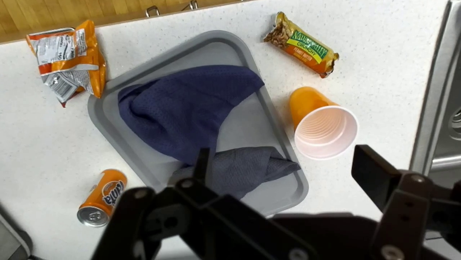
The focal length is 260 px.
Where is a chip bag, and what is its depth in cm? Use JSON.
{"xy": [65, 49], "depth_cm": 38.0}
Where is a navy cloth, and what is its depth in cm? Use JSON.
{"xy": [175, 108], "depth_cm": 40.7}
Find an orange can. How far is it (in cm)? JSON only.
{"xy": [96, 208], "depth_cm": 45.8}
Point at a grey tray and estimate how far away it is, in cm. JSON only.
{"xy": [252, 127], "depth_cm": 50.0}
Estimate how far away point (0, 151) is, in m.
0.515
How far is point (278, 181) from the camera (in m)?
0.571
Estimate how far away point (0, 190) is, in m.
0.562
